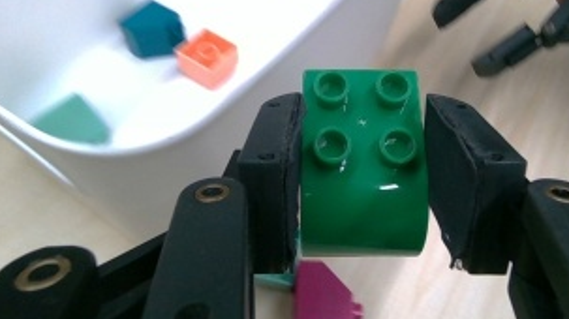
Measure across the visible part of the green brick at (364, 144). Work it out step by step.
Real size ≈ 4.2 cm
Edges: (364, 70), (364, 254)
Size in the image = 254 − 70 = 184 px
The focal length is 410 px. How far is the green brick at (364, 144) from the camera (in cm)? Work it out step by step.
Distance = focal length × real size / size in the image = 410 × 4.2 / 184 = 9.4 cm
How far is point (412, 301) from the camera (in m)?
0.237
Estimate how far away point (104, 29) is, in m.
0.292
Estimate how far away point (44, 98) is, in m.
0.270
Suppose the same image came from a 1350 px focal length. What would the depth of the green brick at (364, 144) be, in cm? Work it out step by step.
Distance = focal length × real size / size in the image = 1350 × 4.2 / 184 = 30.8 cm
